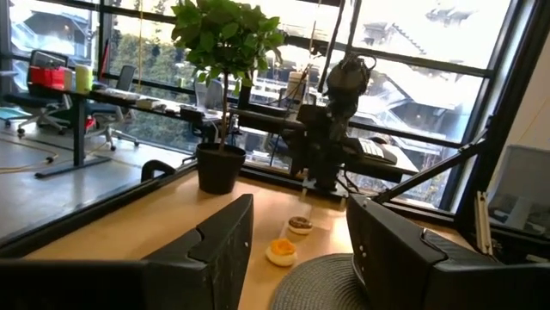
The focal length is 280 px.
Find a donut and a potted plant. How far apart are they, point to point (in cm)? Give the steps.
Donut: pixel (301, 226), depth: about 54.5 cm
Potted plant: pixel (226, 34), depth: about 50.9 cm
Gap in the image plane: about 38.8 cm
Depth gap = 54.5 - 50.9 = 3.6 cm
Straight-line distance = sqrt(gap in the image plane^2 + depth gap^2) = sqrt(38.8^2 + 3.6^2) = 39.0 cm
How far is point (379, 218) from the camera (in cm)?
8.2
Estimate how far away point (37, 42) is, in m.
4.067
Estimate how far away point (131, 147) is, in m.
4.056
